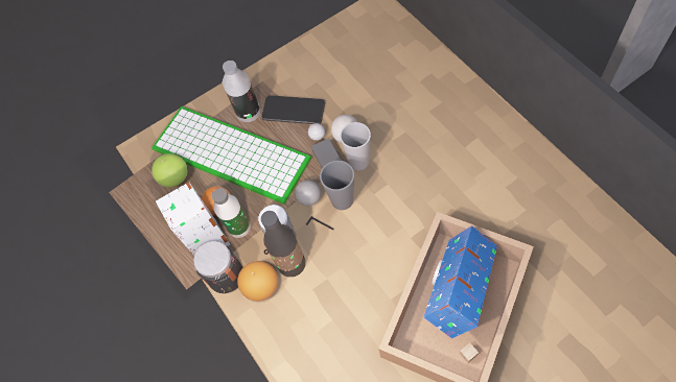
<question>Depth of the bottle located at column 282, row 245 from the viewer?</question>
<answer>roughly 1.12 m</answer>
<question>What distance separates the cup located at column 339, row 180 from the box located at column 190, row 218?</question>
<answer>roughly 0.33 m</answer>
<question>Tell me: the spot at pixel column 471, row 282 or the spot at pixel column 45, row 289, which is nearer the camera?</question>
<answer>the spot at pixel column 471, row 282</answer>
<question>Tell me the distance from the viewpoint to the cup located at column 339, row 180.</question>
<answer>roughly 1.29 m</answer>
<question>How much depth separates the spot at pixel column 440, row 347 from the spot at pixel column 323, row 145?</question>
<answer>roughly 0.21 m</answer>
